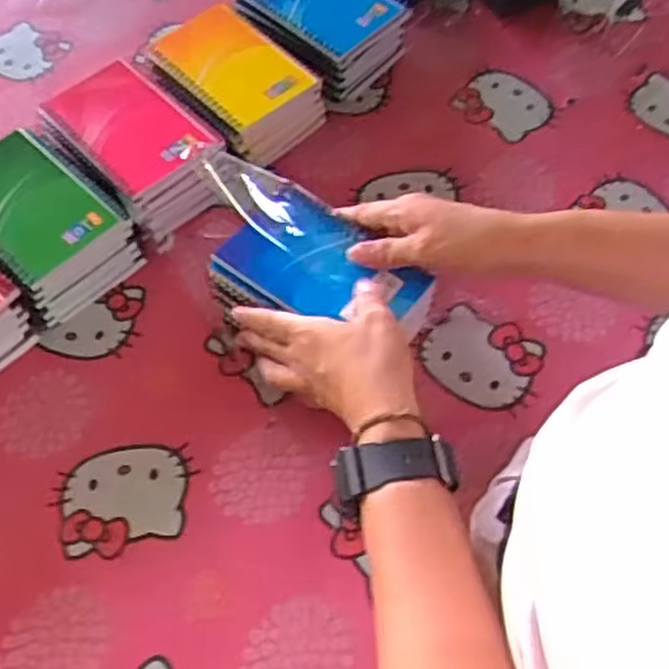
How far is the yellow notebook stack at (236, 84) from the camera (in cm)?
65.1
